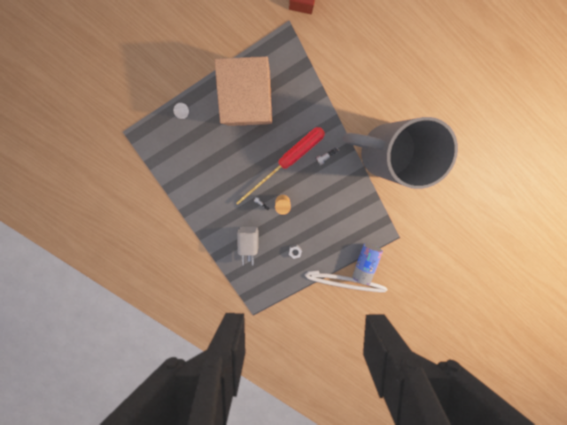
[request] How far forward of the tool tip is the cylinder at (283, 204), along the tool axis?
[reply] 20.6 centimetres
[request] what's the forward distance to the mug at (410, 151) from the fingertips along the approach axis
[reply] 23.4 centimetres
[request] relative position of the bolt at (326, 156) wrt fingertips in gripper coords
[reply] right by 4.1 centimetres; up by 8.7 centimetres; forward by 22.6 centimetres
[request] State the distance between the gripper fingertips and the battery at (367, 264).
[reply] 24.5 centimetres
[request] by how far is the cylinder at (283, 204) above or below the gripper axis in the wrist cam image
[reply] up by 2.9 centimetres
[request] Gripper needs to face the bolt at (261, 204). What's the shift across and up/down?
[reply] left by 4.1 centimetres; up by 2.5 centimetres
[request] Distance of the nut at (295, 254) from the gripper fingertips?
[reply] 24.2 centimetres
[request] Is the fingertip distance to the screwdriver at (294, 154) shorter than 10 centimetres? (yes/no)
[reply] no
